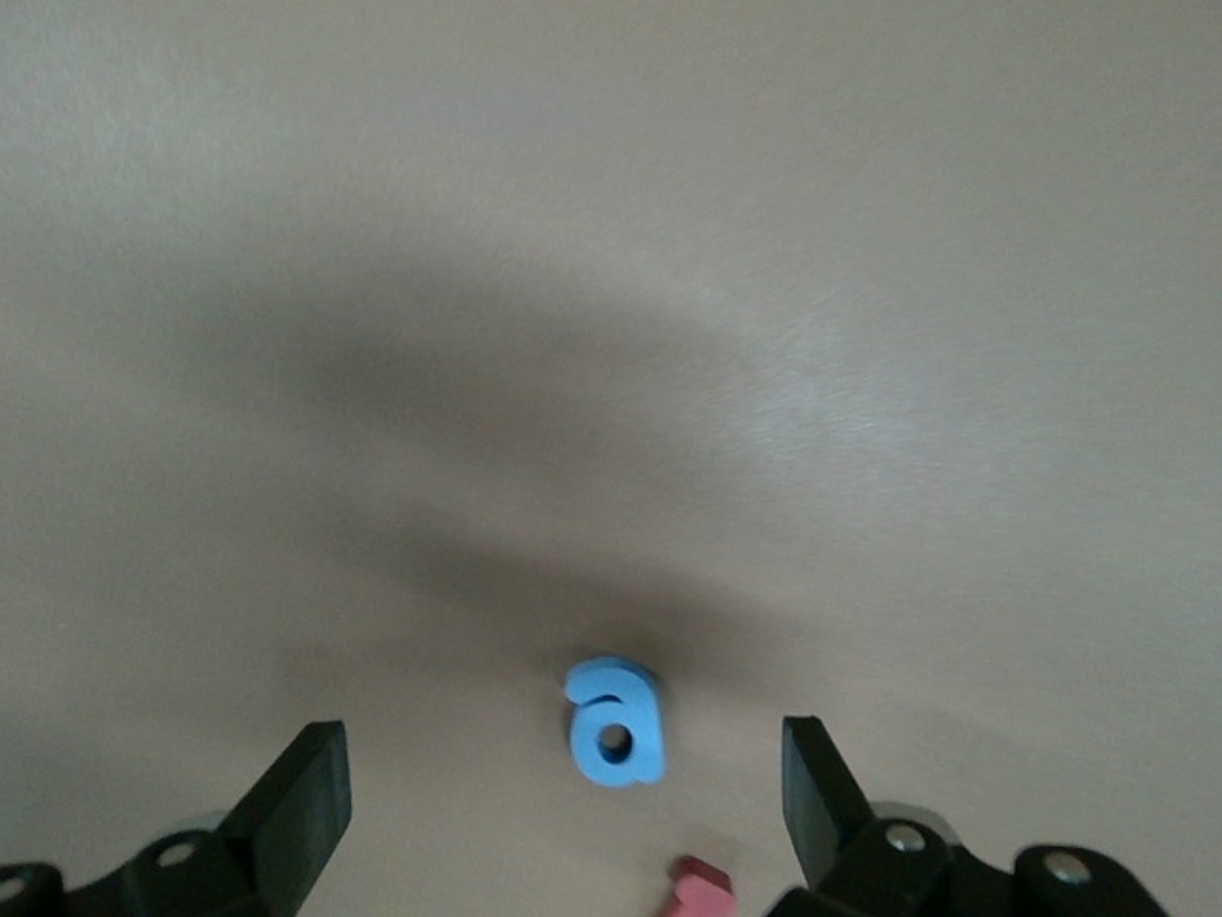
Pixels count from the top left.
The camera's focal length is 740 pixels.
the small blue letter located at (613, 692) measured length - 3.5 cm
the small blue letter located at (613, 692) width (real) - 2.3 cm
